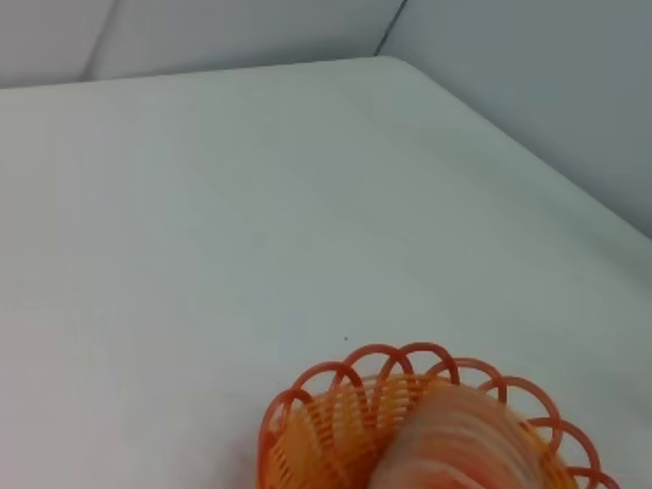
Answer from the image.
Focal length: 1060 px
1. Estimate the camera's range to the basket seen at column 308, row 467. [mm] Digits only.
411
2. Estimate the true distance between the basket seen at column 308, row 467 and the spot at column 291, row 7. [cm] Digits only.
45.5
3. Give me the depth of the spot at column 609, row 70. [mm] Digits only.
897
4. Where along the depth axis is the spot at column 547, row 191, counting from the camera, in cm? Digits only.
85.3
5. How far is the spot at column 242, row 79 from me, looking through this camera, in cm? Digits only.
74.5
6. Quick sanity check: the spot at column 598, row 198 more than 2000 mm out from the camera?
Nope.
